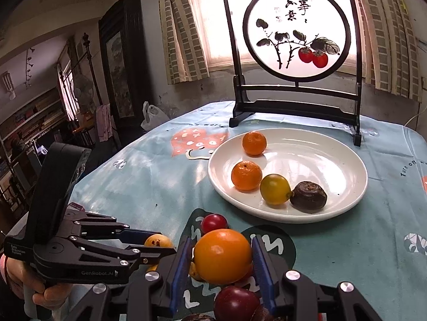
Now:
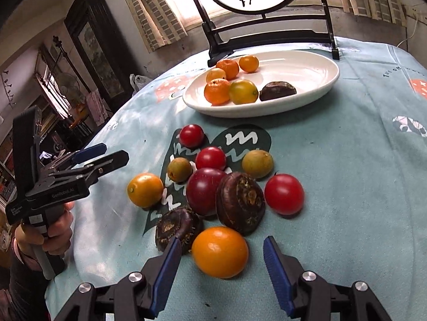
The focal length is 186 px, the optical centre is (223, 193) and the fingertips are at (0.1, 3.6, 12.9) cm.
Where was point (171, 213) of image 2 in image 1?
out of view
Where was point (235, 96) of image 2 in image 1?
[266, 191]
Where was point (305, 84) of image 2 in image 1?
[332, 186]
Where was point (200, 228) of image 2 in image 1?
out of view
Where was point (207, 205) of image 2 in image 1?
out of view
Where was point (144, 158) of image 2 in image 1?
[155, 229]
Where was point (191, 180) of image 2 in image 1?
[222, 295]
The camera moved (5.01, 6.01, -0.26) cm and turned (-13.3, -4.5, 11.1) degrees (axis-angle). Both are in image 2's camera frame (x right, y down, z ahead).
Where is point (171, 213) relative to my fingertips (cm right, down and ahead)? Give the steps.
Same point in image 1: out of view, so can't triangulate
Depth by eye ≈ 15.3 cm
Right of the camera = (x - centre x) × depth / focal length = (171 - 223) × 15.3 / 186 = -4.3 cm
Down from the camera = (y - centre y) × depth / focal length = (213 - 193) × 15.3 / 186 = 1.6 cm
From the fingertips = (right, down, depth) - fingertips = (-4.3, 1.6, 15.3) - (0.1, 3.6, 12.9) = (-4.4, -2.0, 2.4) cm
If I closed now, would that point be between the fingertips? no
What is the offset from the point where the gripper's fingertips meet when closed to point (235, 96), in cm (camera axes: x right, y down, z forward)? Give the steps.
Same point in image 1: (266, 191)
Lens distortion: noticeable, but triangulation still works here
Without the rotation = (266, 191) rotated by (13.3, 4.5, -11.1) degrees = (278, 136)
Parallax in x = 278 - 235 = 43 px
Pixels from centre = 278 - 223 = 55 px
Depth = (focal length × move right - pixels from centre × move ahead) / parallax = (186 × 5.01 - 55 × (-0.26)) / 43 = (931.86 - (-14.3)) / 43 = 946.16 / 43 = 22.0 cm
Right of the camera ≈ 1.5 cm
Down from the camera ≈ -12.7 cm
From the fingertips = (right, down, depth) - fingertips = (1.5, -12.7, 22.0) - (0.1, 3.6, 12.9) = (1.4, -16.3, 9.1) cm
If I closed now, would that point be between the fingertips? no
